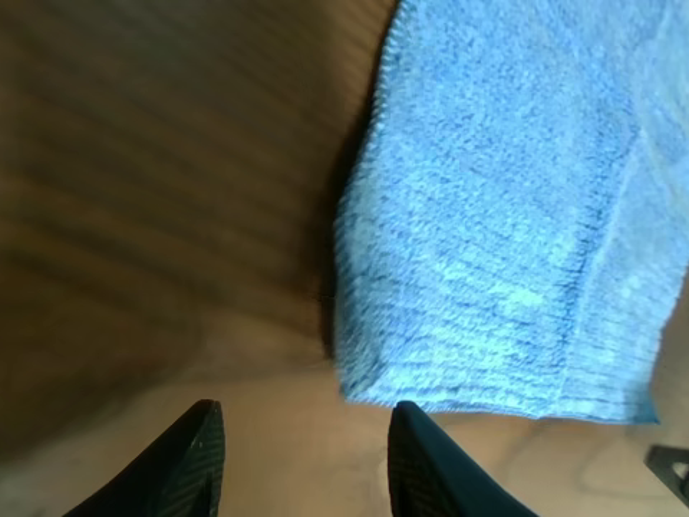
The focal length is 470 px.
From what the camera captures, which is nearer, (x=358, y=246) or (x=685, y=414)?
(x=358, y=246)

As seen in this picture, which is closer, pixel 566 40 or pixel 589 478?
pixel 566 40

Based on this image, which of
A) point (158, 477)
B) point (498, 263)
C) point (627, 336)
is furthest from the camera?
point (627, 336)

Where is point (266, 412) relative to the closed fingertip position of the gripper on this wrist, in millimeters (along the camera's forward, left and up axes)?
(34, 12, -9)

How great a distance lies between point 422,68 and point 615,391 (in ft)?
0.770

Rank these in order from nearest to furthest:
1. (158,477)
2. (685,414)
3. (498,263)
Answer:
(158,477)
(498,263)
(685,414)

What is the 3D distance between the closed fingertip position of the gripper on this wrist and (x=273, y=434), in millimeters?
42

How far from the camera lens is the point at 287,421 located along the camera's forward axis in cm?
13.4

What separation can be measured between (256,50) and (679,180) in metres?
0.281

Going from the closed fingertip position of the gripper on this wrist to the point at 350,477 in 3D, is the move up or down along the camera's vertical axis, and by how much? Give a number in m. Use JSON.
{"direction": "down", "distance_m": 0.040}

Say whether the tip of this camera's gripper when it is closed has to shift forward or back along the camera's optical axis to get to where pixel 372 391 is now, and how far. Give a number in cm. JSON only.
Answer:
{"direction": "forward", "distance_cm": 3.6}

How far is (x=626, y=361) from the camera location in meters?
0.284

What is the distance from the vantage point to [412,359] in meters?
0.142

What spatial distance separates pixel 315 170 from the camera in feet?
0.403

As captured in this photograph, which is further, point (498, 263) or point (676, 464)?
point (676, 464)

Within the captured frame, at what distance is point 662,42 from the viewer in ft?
0.791

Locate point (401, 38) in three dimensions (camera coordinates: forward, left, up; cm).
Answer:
(13.1, -1.5, 6.1)

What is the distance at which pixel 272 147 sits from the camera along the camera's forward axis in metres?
0.113

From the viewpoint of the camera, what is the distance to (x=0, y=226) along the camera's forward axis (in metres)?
0.079

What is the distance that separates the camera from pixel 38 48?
0.078 meters

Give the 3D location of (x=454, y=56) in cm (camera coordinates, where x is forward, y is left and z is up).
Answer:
(14.7, -3.3, 6.2)

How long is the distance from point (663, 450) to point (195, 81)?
0.360 meters

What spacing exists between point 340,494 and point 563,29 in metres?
0.189

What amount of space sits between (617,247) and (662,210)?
0.170 feet

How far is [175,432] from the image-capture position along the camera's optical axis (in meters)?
0.074

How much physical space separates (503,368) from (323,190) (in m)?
0.118

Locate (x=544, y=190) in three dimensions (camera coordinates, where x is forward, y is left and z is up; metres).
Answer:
(0.194, -0.079, 0.027)
